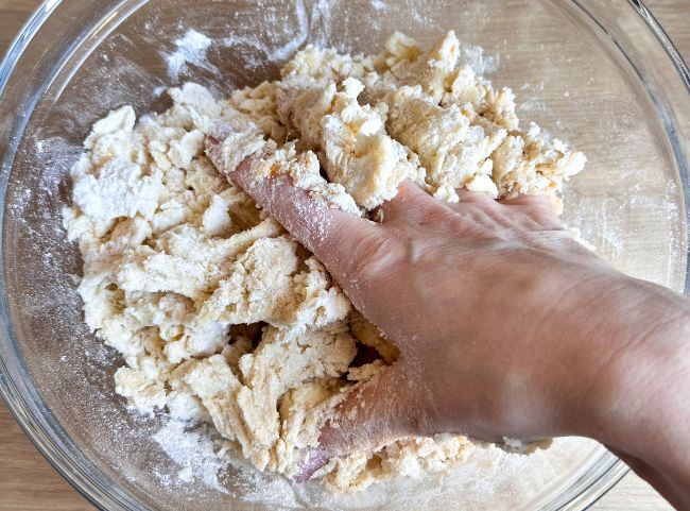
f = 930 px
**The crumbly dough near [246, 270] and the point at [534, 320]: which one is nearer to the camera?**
The point at [534, 320] is closer to the camera.

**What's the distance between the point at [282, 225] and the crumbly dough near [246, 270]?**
~2.2 centimeters

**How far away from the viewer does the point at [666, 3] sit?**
I'd say 41.5 centimeters.

